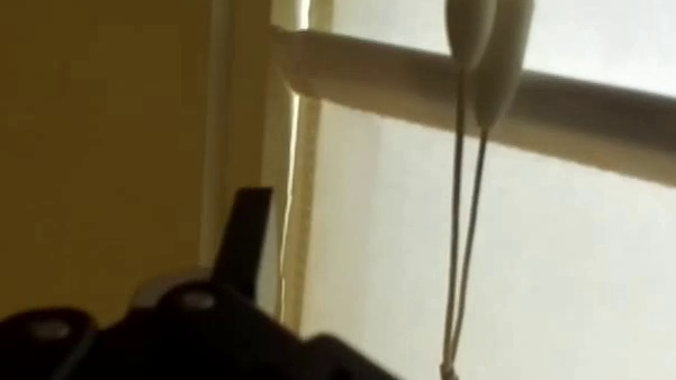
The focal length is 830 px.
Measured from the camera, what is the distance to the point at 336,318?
240 millimetres

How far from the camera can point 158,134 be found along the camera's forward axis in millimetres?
245

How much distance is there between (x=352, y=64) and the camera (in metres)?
0.204

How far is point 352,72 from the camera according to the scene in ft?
0.671

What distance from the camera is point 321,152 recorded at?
22.5cm

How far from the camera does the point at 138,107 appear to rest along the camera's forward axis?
0.247m

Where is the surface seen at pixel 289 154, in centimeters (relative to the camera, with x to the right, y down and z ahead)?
(-1.3, -1.0, 22.4)

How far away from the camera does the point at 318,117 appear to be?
22.0 centimetres

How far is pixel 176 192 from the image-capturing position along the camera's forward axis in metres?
0.246

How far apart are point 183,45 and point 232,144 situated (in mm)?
31

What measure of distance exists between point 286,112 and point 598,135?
85 mm

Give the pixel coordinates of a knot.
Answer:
(450, 374)

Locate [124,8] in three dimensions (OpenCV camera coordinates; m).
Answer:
(-0.063, -0.054, 0.241)
